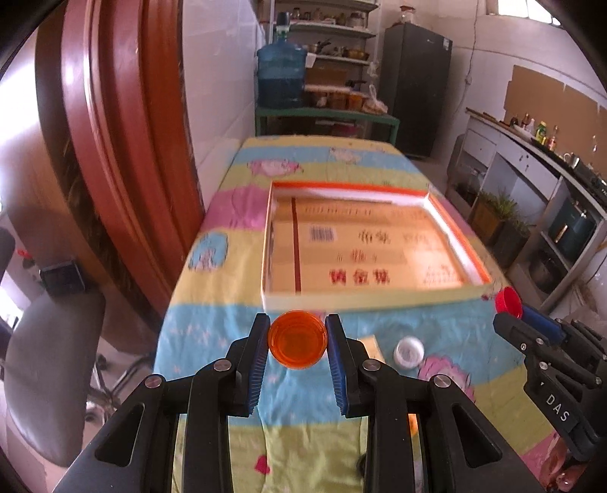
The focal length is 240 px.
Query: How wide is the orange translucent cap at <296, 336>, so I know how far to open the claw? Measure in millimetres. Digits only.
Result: 31
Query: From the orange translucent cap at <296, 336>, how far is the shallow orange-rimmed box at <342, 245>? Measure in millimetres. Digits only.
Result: 206
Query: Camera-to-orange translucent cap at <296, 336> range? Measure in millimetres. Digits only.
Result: 119
